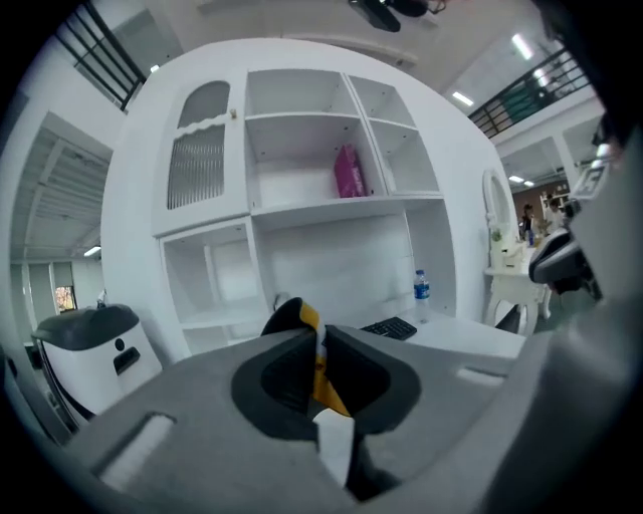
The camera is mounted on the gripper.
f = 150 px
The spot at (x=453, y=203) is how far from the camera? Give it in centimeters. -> 77.9 centimeters
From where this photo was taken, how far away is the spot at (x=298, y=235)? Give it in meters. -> 0.653 meters
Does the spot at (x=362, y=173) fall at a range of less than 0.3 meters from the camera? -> No
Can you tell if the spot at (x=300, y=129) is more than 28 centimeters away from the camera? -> Yes
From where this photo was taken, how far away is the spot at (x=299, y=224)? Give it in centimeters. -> 59.9 centimeters
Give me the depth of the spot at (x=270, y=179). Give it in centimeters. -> 59.1 centimeters
